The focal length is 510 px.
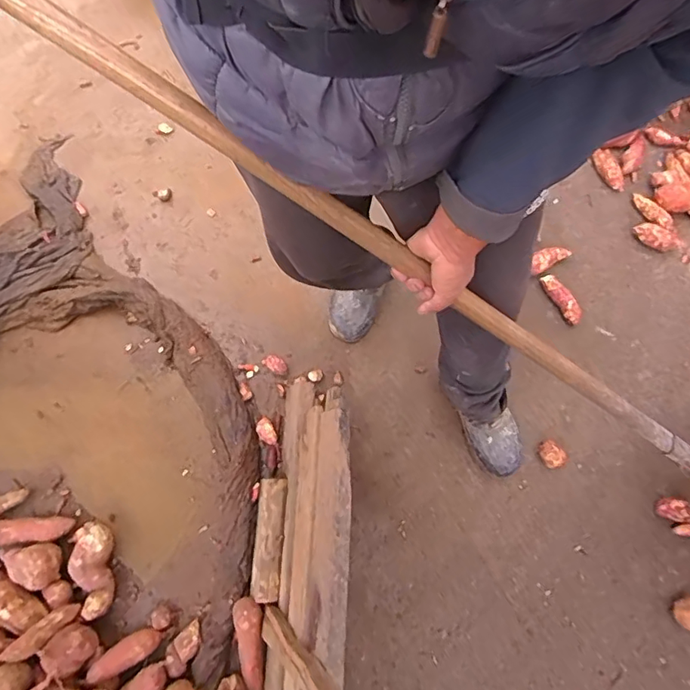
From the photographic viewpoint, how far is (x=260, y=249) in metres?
1.403

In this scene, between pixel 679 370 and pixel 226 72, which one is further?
pixel 679 370

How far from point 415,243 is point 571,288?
84.8 centimetres

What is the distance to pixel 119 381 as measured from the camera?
1327 millimetres

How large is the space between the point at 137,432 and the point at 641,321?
1.324 m

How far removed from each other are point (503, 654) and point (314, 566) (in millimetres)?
525

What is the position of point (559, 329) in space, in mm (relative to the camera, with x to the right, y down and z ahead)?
(548, -41, 1271)

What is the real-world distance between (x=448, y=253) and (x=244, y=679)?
104.1cm

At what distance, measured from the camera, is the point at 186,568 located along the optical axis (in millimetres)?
1220

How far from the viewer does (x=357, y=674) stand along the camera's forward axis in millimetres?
1201

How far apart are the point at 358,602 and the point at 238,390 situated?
0.573 meters

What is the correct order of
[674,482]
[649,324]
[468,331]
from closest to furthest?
[468,331] → [674,482] → [649,324]

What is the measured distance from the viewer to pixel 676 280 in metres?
1.319

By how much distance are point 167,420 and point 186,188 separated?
0.664m

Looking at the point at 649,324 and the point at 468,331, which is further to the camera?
the point at 649,324

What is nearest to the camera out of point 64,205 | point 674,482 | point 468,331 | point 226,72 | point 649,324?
point 226,72

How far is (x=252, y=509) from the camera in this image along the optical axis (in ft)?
3.884

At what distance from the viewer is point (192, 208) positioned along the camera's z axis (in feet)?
4.750

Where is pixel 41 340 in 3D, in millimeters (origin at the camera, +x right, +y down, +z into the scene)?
(-801, -15, 1372)

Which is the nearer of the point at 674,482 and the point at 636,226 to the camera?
the point at 674,482

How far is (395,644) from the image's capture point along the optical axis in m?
1.145

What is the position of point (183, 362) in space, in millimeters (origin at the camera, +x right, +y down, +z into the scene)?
(-403, 42, 1284)

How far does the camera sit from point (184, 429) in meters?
1.320
